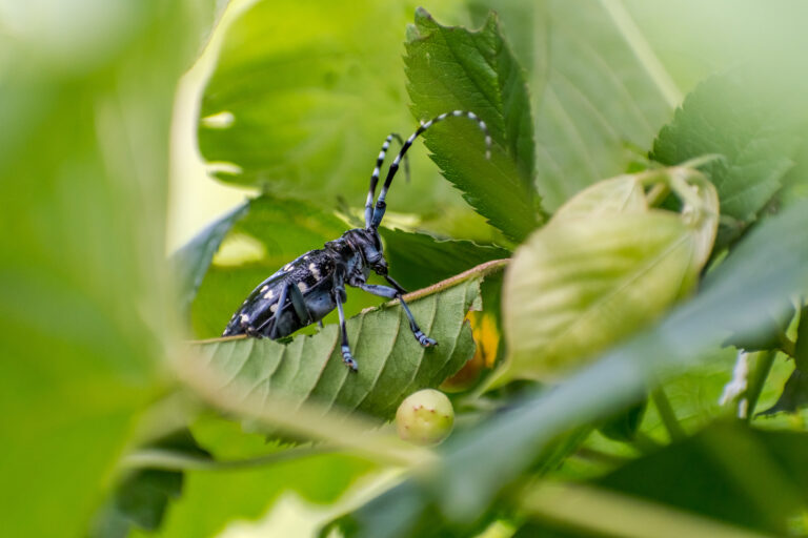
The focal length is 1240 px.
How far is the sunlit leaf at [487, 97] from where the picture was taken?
215 millimeters
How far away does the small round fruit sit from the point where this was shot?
204 millimeters
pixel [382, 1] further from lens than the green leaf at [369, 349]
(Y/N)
Y
